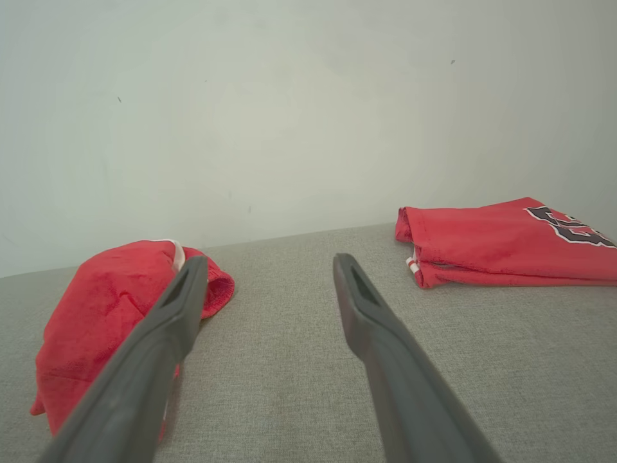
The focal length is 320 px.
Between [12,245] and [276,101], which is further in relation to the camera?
[12,245]

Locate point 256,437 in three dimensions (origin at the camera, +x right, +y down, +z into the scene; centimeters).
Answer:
(-3.6, 14.4, 20.5)

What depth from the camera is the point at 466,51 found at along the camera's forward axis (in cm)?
53.7

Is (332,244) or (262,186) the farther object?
(262,186)

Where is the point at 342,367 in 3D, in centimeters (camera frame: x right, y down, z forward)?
(2.8, 11.0, 24.8)

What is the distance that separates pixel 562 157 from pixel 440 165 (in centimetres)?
21.9

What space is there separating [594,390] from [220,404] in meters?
0.267

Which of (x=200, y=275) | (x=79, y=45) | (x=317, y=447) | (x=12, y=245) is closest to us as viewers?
(x=200, y=275)

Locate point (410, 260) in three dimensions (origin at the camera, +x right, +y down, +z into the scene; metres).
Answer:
(0.107, 0.030, 0.338)

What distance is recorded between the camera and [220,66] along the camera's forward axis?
0.534 metres

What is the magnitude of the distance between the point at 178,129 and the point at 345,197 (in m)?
0.339

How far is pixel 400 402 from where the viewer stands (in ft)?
0.203

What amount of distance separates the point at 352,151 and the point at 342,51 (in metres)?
0.160

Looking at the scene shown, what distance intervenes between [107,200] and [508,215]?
703 millimetres

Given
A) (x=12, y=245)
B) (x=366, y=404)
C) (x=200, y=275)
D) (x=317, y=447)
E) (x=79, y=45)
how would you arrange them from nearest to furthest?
(x=200, y=275), (x=317, y=447), (x=366, y=404), (x=79, y=45), (x=12, y=245)

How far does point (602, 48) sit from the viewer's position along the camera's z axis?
0.537 metres

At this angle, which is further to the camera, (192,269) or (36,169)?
(36,169)

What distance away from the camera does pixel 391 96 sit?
0.561m

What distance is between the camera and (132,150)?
586mm

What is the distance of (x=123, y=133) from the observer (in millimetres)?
573

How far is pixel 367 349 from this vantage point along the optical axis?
7.9 cm

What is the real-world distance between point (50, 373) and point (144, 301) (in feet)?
0.253

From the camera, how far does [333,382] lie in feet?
0.776
